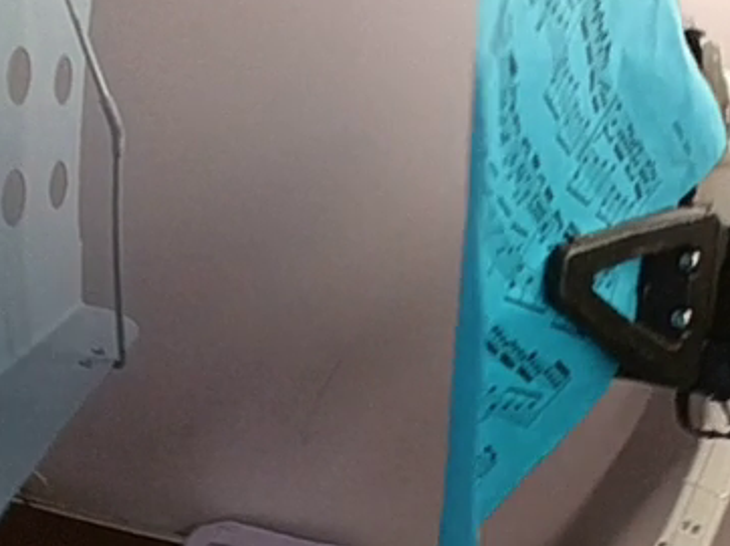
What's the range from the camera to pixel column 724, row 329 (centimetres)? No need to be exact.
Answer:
23cm
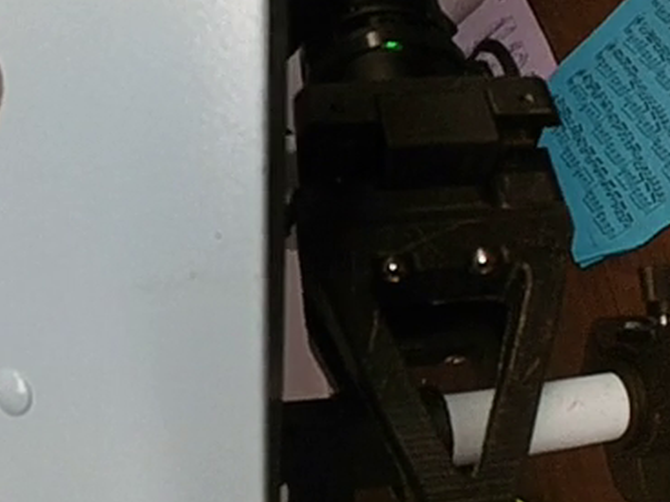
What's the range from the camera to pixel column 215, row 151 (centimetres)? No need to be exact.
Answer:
9cm
